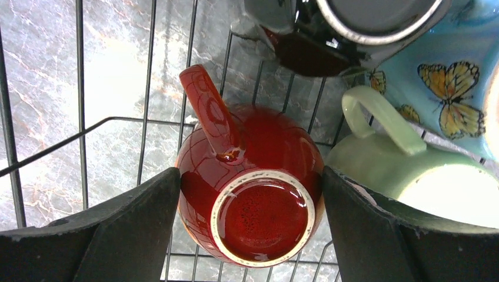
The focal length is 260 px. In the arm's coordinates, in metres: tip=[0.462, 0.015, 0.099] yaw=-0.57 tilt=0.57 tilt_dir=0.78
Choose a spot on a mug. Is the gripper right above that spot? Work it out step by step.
Mug: pixel (430, 177)
Spot straight below the gripper: (250, 173)
Error right in the picture ≈ 0.093 m
Error up in the picture ≈ 0.004 m
Picture right, in the arm's axes = (cos(yaw), sin(yaw)) = (cos(-0.57), sin(-0.57)) = (0.842, -0.540)
Picture up, in the arm's axes = (-sin(yaw), cos(yaw)) = (0.540, 0.842)
Move = error right × picture right + error up × picture up = 0.093 × (0.842, -0.540) + 0.004 × (0.540, 0.842) = (0.080, -0.047) m
Target = tip + move = (0.462, 0.015) + (0.080, -0.047) = (0.542, -0.032) m
Distance to move = √(0.080² + (-0.047)²) = 0.093 m
Lined up (within 0.02 m)? 0.093 ≥ 0.02, so no
